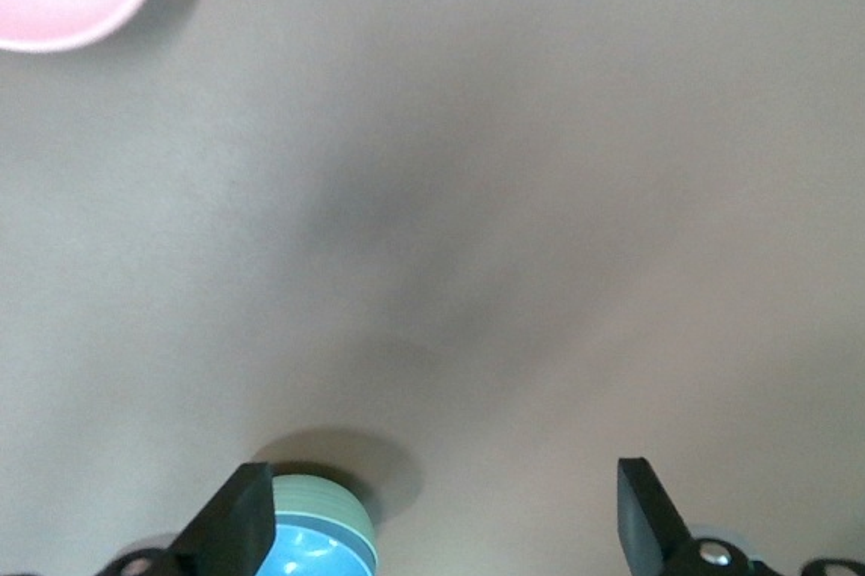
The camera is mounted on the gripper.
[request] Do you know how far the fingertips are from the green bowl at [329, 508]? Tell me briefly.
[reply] Right now, the green bowl at [329, 508] is 0.312 m from the gripper tips.
